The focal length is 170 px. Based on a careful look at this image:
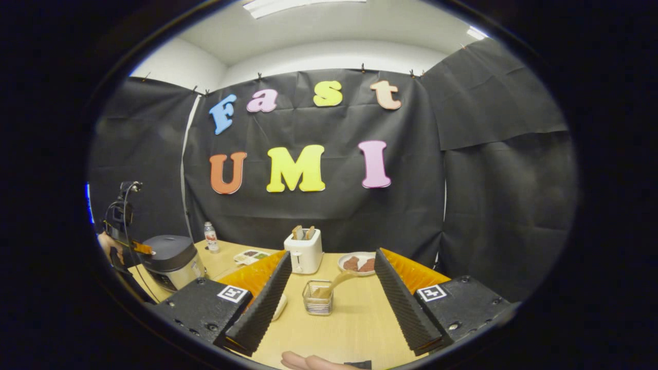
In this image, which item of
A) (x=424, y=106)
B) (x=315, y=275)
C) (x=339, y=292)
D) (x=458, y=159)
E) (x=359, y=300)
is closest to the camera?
(x=359, y=300)

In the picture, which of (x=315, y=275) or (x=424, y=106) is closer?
(x=315, y=275)

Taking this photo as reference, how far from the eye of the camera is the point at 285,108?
0.957 meters

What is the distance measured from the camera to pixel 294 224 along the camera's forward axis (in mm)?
916

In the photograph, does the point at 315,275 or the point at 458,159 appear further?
the point at 458,159

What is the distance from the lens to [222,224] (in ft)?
3.028

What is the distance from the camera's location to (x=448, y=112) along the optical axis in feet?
2.389

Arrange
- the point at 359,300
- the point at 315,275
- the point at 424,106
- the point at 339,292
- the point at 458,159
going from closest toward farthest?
the point at 359,300
the point at 339,292
the point at 315,275
the point at 458,159
the point at 424,106

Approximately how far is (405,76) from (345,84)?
0.527 metres

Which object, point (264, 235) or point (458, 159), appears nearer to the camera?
point (458, 159)

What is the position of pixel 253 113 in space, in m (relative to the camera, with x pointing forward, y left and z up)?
(0.951, 0.538, 0.599)

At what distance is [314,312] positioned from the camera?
1.071 ft

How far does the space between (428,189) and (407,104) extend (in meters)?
0.657

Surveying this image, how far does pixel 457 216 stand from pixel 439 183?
10.32 inches

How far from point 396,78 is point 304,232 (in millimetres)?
1358

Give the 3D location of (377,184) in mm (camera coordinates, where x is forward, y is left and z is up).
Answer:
(885, -257, 24)

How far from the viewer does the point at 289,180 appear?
939 millimetres

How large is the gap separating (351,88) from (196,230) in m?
1.662

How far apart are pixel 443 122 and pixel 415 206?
0.650m

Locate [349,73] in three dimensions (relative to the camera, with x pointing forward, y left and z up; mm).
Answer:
(942, -145, 985)

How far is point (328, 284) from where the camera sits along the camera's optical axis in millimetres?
429

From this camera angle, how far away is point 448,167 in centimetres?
80.7

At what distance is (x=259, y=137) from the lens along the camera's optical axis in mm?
952
